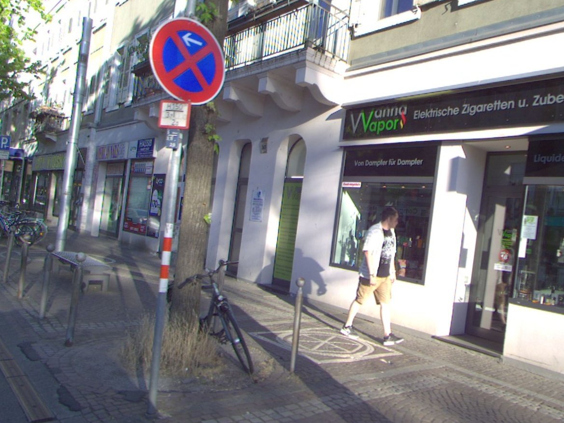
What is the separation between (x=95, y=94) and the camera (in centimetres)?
2311

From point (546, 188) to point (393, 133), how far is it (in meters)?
2.65

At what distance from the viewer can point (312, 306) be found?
9.11 m

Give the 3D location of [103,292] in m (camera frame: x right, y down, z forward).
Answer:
(-3.01, 1.33, 8.53)

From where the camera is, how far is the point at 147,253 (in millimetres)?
16104

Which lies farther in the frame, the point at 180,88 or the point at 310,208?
the point at 310,208

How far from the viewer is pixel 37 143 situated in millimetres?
30530

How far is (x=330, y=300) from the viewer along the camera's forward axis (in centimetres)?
891

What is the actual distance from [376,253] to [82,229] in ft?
59.7

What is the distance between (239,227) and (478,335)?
717 centimetres

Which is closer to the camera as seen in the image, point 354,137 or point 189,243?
point 189,243

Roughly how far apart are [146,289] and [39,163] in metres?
22.7

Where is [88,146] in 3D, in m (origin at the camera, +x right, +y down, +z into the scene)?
(-8.23, -2.65, 21.97)

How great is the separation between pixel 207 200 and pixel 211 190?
0.38ft

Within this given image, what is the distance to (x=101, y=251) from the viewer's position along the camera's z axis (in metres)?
15.7

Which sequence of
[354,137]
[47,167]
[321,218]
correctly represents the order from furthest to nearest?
[47,167], [321,218], [354,137]

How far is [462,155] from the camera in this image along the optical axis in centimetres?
700

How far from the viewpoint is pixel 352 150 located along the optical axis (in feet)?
29.2

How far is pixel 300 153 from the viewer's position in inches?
439

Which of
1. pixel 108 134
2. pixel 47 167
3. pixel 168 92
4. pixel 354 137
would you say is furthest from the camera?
pixel 47 167

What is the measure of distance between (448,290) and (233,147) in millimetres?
7259

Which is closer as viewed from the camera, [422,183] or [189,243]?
[189,243]

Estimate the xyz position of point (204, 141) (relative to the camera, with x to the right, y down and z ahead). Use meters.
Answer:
(-0.75, -0.66, 4.88)
